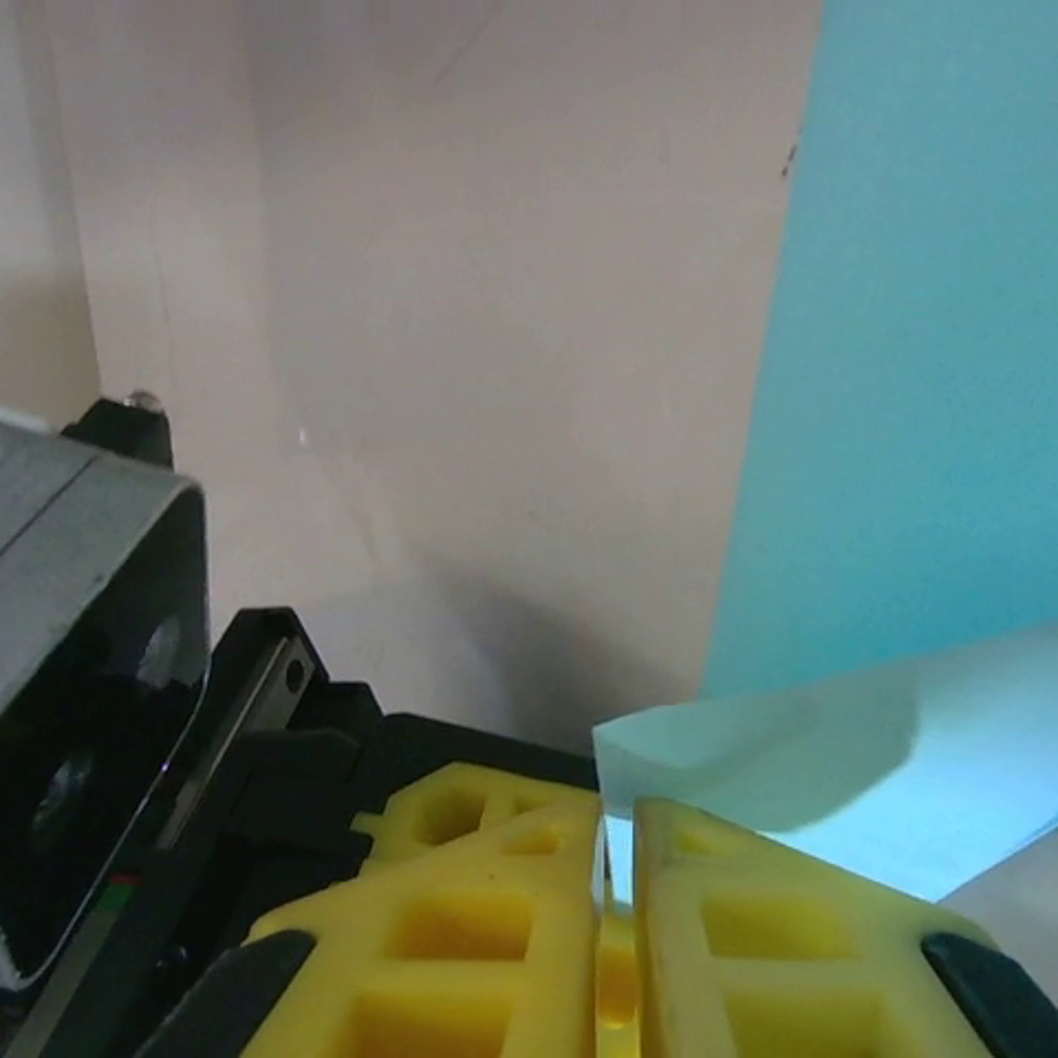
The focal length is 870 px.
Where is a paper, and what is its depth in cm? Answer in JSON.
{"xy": [911, 772], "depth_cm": 10.5}
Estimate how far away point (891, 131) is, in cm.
9.7
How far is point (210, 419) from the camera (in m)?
0.35
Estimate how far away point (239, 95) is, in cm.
26.3
